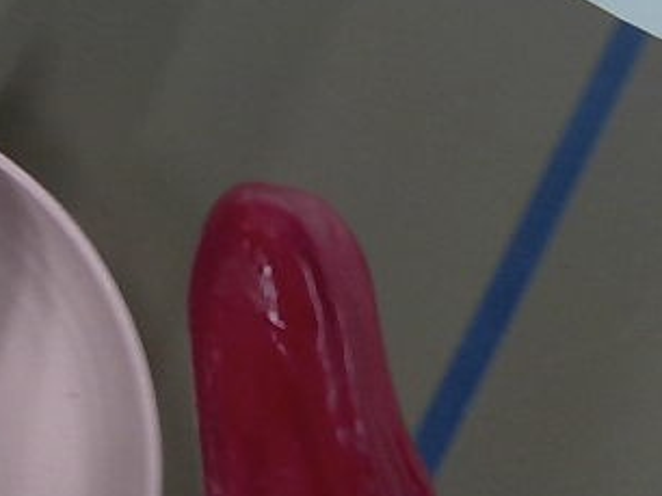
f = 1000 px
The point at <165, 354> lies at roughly 0.288 meters from the camera.
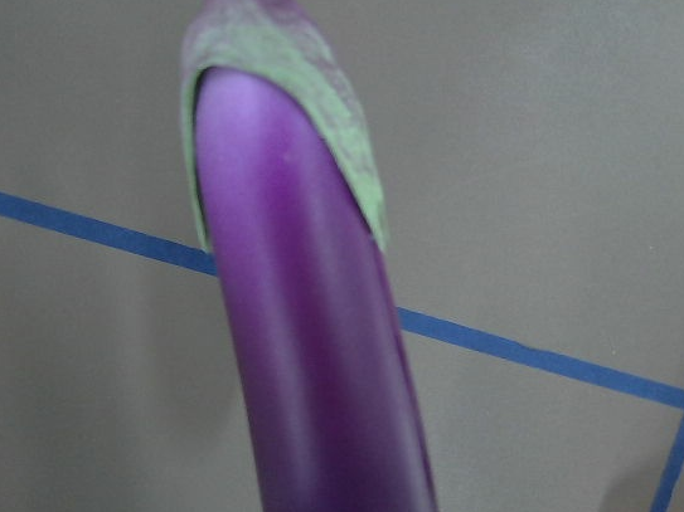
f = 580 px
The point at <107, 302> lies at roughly 0.262 meters from the camera.
